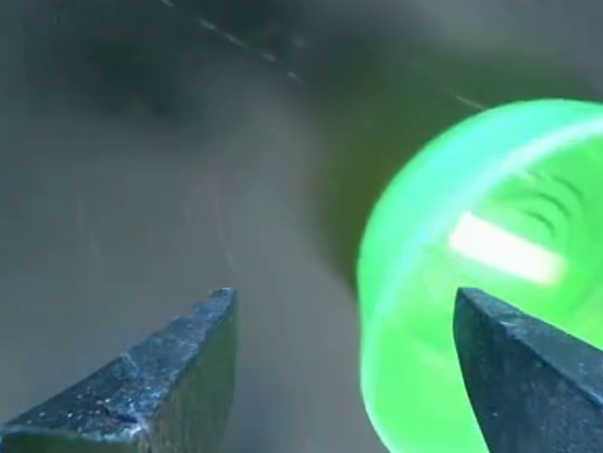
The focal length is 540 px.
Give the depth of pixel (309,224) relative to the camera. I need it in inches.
It's roughly 6.8 in from the lens.
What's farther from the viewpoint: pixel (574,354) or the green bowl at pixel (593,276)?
The green bowl at pixel (593,276) sits farther back.
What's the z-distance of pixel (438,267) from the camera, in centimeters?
Approximately 18.1 cm.
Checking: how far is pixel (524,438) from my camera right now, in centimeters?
7.9 cm from the camera.
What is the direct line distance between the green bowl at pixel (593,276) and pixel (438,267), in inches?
Around 2.3 in.
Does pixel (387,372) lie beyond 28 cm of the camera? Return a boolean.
False
